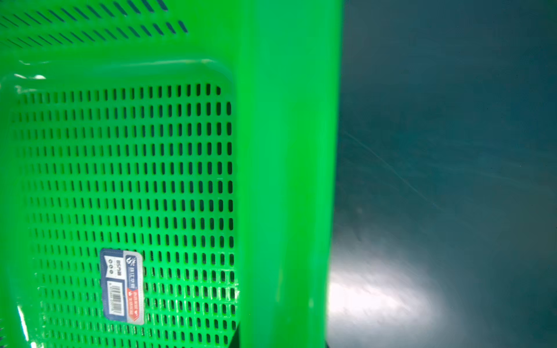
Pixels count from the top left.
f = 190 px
**What's the as-the-crow-flies distance from the bright green perforated basket at column 169, row 104 to the label sticker at column 120, row 262? No need to be exact. Say it as you would aloud.**
eleven centimetres

**Tell me the actual length of the label sticker. No need to be exact. Say it as you would aloud.**
five centimetres

**I want to know how far the label sticker is from the camera. No need to be exact. Say it as you would aloud.**
fourteen centimetres

